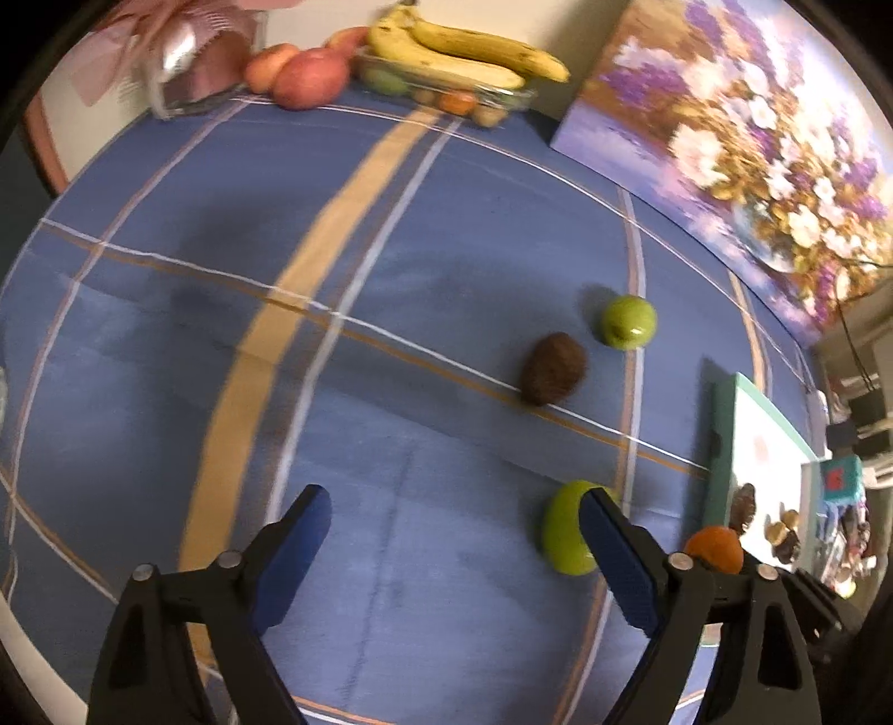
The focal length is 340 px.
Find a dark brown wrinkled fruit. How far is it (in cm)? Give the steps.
Pixel: (553, 371)
Endpoints: (530, 354), (573, 389)
Apparent size = √((573 - 530)² + (389 - 354)²) = 55 px
Real size ≈ 3.1 cm
Depth = focal length · real size / apparent size = 340 · 3.1 / 55 = 19.2 cm
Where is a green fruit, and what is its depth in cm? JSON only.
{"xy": [630, 318], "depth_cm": 19.7}
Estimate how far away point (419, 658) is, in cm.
13.6
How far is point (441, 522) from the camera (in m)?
0.161
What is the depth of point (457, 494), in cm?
16.7
